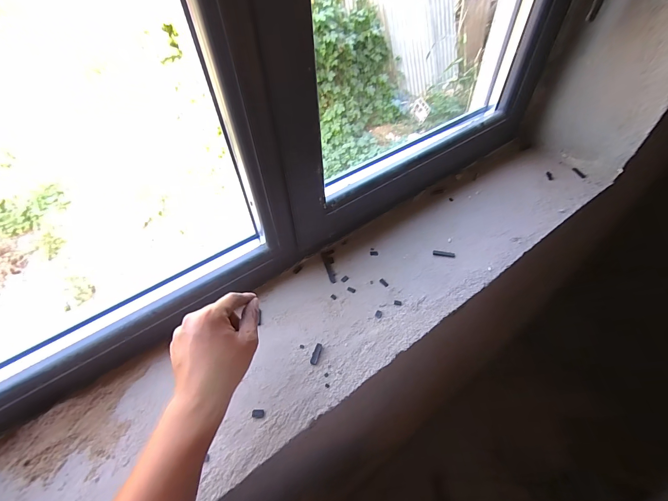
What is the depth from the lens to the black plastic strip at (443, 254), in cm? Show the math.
Opposite edges: (432, 252), (455, 255)
Physical size across the line of sight: about 4.3 cm
Size in the image = sqrt((455 - 432)^2 + (255 - 252)^2) = 23 px
Focal length: about 320 px
Distance = focal length * physical size / size in the image = 320 * 4.3 / 23 = 59.8 cm
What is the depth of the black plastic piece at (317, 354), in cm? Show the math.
Opposite edges: (320, 343), (312, 365)
Physical size across the line of sight: about 3.4 cm
Size in the image = sqrt((320 - 312)^2 + (365 - 343)^2) = 23 px
Distance = focal length * physical size / size in the image = 320 * 3.4 / 23 = 47.3 cm
